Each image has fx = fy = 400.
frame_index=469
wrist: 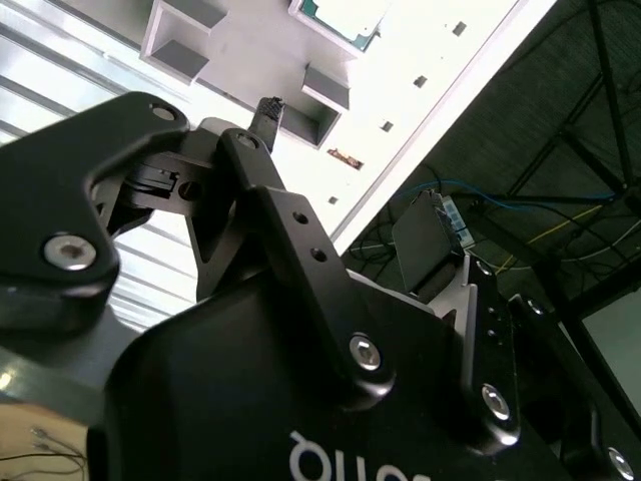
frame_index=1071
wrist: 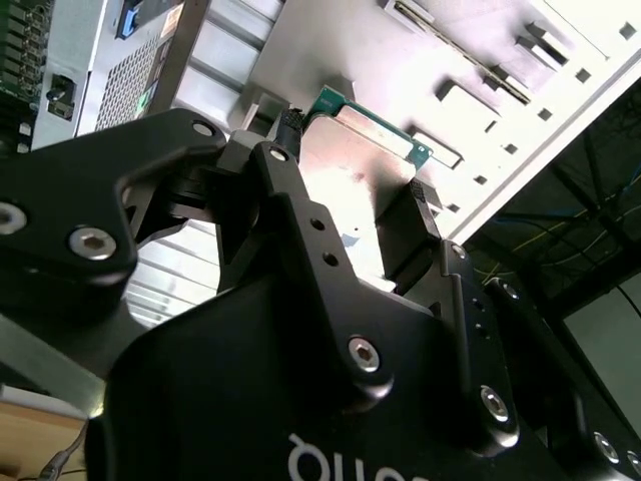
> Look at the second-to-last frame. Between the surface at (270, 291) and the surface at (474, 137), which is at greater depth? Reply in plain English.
Of the surface at (270, 291) and the surface at (474, 137), the more distant from the viewpoint is the surface at (474, 137).
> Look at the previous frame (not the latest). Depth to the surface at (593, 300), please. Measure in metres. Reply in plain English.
In camera coordinates, the surface at (593, 300) has a depth of 1.099 m.
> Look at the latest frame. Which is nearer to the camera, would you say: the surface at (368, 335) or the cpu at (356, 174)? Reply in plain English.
Comparing the surface at (368, 335) with the cpu at (356, 174), the nearer to the camera is the surface at (368, 335).
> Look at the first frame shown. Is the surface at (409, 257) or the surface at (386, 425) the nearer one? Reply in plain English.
Comparing the surface at (409, 257) and the surface at (386, 425), the smaller distance from the camera belongs to the surface at (386, 425).
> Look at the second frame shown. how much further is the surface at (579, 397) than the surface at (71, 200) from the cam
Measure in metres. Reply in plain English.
The extra depth of the surface at (579, 397) over the surface at (71, 200) is 0.028 m.
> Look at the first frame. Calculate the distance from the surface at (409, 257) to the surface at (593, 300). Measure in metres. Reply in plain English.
Taking depth into account, the surface at (409, 257) and the surface at (593, 300) are 1.214 m apart.
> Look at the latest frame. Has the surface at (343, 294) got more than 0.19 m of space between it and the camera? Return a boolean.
false
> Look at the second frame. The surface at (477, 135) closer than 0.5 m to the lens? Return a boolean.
true
